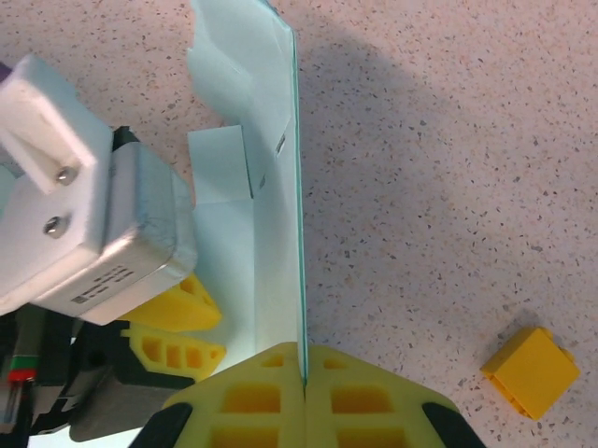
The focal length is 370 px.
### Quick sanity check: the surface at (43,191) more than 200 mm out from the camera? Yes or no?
No.

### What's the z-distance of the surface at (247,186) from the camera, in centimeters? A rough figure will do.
23 cm.

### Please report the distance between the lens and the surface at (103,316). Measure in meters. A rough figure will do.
0.11 m.

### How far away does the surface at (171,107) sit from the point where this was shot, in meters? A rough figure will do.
0.25 m.

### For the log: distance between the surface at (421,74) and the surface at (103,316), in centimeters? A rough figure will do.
25 cm.

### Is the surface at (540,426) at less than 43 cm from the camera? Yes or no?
Yes.

